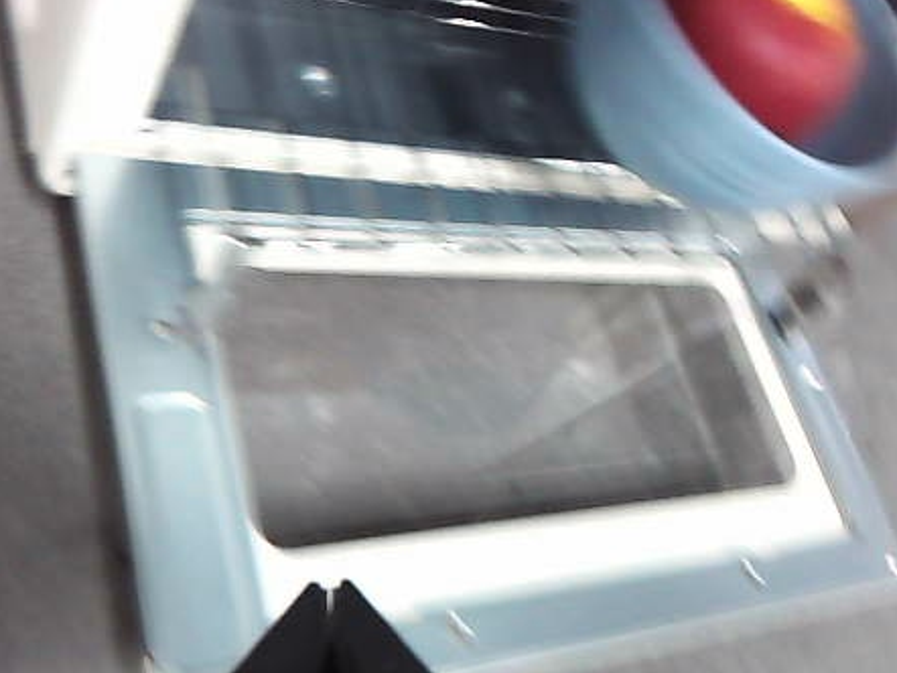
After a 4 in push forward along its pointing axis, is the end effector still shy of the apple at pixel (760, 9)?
Yes
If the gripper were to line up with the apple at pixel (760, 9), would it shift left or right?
Right
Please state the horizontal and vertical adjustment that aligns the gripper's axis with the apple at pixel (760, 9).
Right 5.1 in and up 3.1 in
